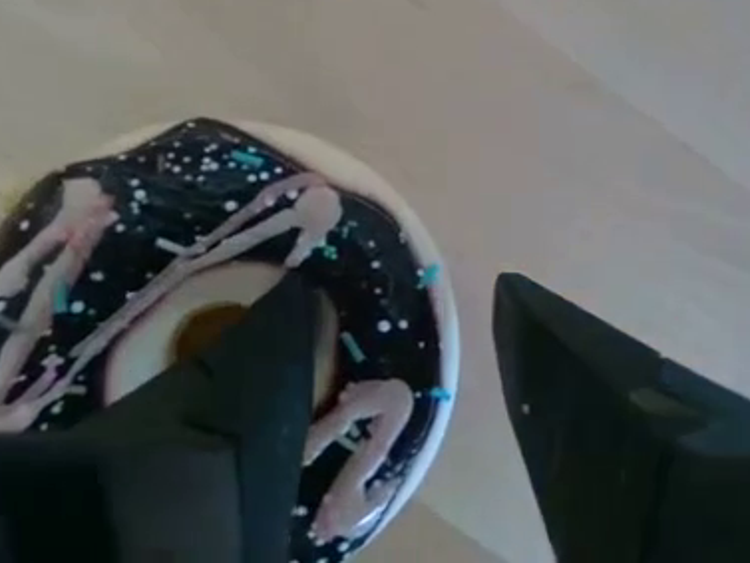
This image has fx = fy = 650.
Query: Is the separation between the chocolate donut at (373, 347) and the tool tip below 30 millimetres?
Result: yes
